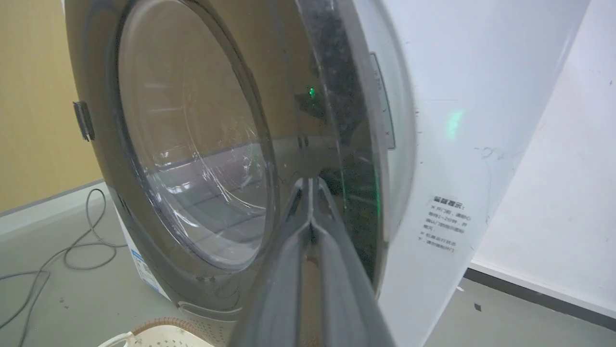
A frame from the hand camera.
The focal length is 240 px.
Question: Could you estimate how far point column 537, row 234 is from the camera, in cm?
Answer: About 61.2cm.

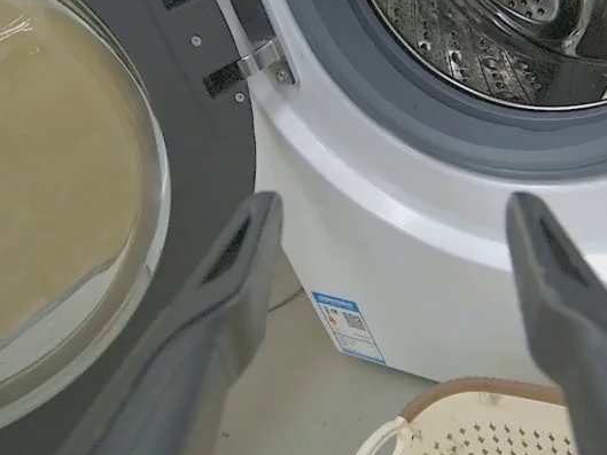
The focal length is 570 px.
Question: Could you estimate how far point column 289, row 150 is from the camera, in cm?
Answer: About 53.0cm.

